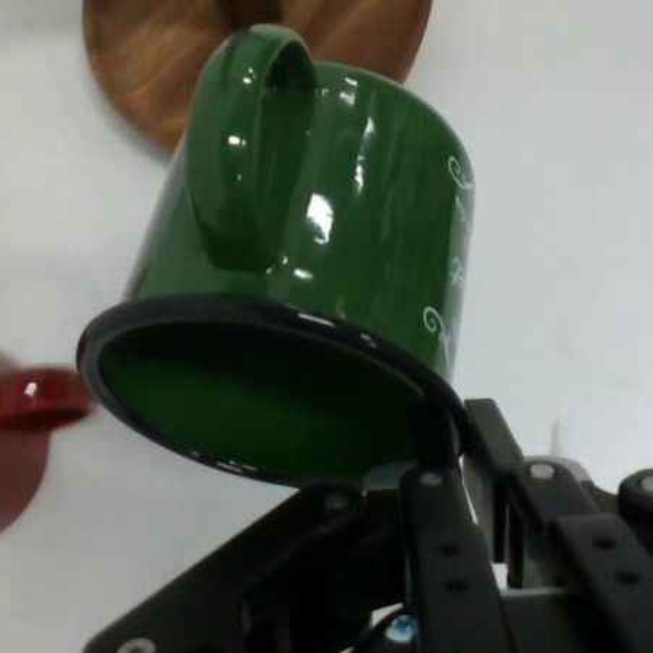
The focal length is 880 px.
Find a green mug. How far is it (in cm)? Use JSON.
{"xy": [346, 335], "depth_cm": 16.4}
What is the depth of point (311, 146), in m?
0.182
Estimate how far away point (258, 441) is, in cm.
23.0
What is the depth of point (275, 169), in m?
0.176
